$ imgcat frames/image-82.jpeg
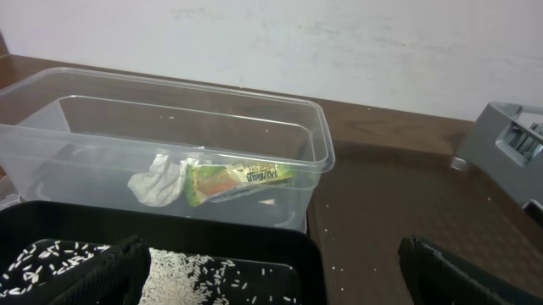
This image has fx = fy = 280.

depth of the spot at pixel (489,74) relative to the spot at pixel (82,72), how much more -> 25.2 centimetres
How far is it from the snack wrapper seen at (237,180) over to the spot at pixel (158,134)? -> 18.5 centimetres
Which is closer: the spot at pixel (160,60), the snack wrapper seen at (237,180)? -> the snack wrapper seen at (237,180)
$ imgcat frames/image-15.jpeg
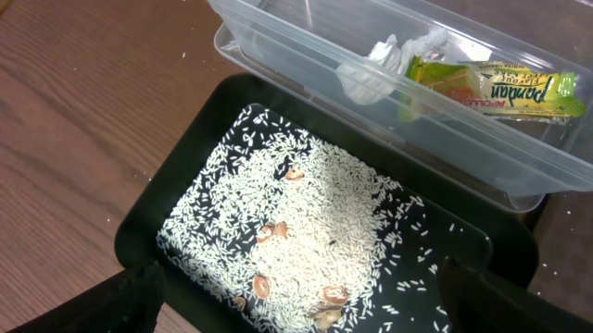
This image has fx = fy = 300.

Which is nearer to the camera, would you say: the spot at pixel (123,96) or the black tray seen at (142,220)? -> the black tray seen at (142,220)
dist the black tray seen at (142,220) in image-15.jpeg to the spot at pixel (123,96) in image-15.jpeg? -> 14.7 centimetres
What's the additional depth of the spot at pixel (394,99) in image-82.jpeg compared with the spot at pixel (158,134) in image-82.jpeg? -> 24.3 centimetres
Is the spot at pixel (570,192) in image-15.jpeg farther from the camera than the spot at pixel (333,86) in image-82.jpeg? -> no
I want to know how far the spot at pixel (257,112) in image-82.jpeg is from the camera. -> 34.2 centimetres
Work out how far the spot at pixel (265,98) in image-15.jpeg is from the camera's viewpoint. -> 27.6 centimetres
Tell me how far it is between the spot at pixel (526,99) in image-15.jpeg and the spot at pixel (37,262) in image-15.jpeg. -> 46.6 centimetres
